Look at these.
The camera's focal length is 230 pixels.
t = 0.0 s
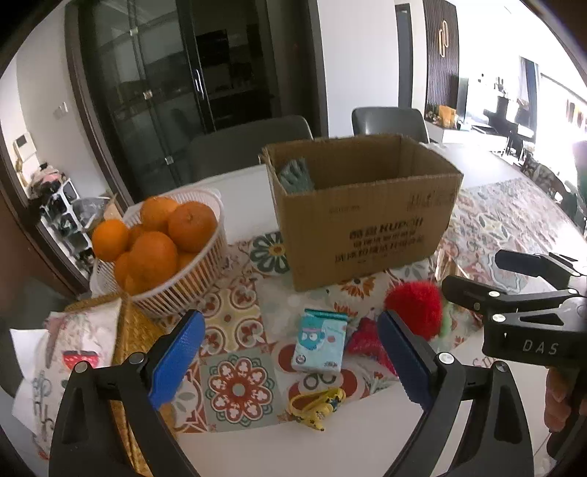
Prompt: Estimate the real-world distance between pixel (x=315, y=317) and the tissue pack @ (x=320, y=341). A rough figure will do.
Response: About 0.03 m.

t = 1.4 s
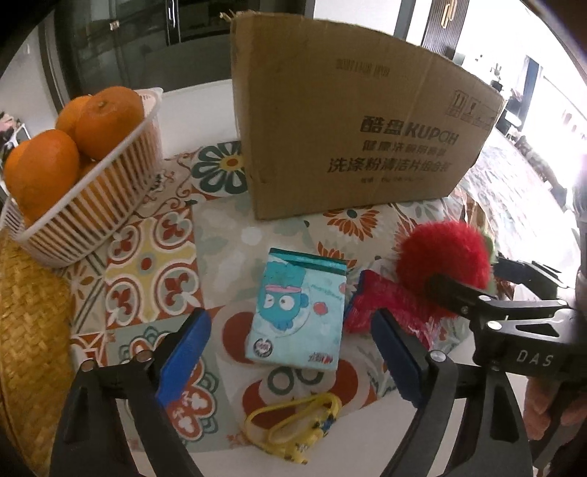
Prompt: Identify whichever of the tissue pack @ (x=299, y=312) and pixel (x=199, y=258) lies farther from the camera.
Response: Pixel (x=199, y=258).

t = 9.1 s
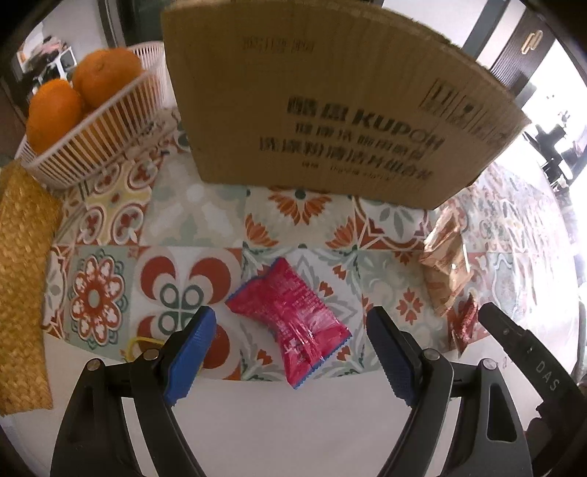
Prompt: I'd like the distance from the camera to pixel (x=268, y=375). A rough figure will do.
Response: About 0.14 m.

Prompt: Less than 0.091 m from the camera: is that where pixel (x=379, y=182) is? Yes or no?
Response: No.

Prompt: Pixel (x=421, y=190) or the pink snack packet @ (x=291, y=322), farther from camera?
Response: Pixel (x=421, y=190).

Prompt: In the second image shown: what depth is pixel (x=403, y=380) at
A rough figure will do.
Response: About 0.07 m.

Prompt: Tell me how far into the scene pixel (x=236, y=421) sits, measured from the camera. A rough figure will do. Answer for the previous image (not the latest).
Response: About 0.11 m.

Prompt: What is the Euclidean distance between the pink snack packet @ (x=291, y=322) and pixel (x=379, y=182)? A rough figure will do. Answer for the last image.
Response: About 0.13 m.

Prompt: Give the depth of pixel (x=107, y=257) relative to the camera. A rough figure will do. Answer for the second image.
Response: About 0.16 m.

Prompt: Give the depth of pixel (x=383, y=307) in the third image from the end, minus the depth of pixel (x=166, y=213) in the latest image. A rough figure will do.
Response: 0.10 m.

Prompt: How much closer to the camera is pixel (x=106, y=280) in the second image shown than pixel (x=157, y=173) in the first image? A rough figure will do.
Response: 1.19 m.

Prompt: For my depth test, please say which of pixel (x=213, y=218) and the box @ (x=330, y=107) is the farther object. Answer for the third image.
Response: Pixel (x=213, y=218).

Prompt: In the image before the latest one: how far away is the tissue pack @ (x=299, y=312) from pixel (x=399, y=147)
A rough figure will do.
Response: About 0.13 m.

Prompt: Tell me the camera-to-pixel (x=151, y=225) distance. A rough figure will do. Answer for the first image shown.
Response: About 0.28 m.

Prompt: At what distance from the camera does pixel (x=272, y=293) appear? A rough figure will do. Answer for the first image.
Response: About 0.31 m.

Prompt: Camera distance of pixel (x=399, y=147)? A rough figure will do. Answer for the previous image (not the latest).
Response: About 0.14 m.

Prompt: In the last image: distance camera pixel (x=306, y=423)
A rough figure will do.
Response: About 0.13 m.

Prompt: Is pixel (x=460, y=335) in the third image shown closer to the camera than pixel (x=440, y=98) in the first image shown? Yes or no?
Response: Yes.

